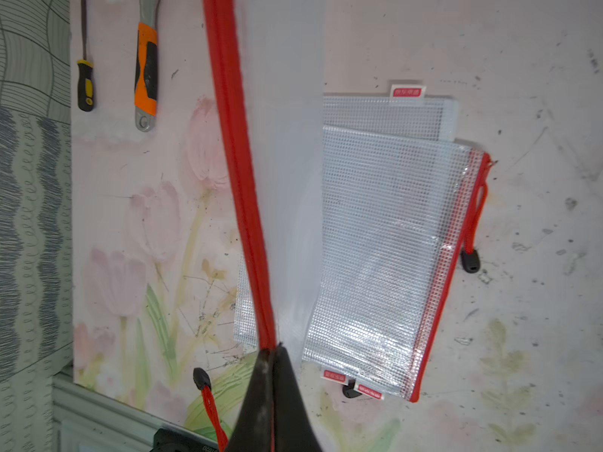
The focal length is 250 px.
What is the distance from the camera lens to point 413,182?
258 mm

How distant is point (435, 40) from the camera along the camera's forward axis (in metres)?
0.24

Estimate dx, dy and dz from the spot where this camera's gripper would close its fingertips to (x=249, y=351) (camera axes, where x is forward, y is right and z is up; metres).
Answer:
(0.215, -0.055, -0.097)

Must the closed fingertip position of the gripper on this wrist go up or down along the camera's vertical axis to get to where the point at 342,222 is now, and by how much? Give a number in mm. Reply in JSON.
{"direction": "up", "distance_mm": 52}

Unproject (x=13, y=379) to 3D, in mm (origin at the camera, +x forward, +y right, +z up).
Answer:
(322, -414, -208)

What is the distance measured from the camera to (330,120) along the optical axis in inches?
10.39

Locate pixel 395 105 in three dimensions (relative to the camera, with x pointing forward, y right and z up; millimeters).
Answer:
(253, 88, 109)

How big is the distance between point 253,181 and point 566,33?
310 mm

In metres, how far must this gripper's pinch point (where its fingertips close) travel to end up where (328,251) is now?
0.19

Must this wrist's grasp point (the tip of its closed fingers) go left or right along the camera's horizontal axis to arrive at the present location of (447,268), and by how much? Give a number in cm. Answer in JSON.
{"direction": "right", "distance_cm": 15.1}

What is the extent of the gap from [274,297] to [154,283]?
1.020 feet

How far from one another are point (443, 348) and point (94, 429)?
1.676 ft

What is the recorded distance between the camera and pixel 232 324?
0.31 metres

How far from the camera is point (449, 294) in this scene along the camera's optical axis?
26.9 cm

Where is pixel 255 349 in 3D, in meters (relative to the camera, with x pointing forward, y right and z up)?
(0.310, -0.058, -0.142)

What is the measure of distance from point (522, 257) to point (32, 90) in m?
0.60

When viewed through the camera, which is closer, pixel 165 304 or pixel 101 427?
pixel 165 304

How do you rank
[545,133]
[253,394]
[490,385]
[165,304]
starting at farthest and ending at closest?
[165,304]
[490,385]
[545,133]
[253,394]

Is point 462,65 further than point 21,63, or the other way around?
point 21,63

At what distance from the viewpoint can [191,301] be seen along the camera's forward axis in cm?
31.9

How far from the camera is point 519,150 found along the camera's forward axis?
0.804 ft

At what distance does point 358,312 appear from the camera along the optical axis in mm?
282

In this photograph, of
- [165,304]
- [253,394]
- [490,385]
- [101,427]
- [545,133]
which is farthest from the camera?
[101,427]

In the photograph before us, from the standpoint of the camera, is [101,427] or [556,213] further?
[101,427]

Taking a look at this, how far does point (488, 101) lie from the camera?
0.800 feet

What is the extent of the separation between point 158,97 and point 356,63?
0.772ft

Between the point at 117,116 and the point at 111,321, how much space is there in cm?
27.4
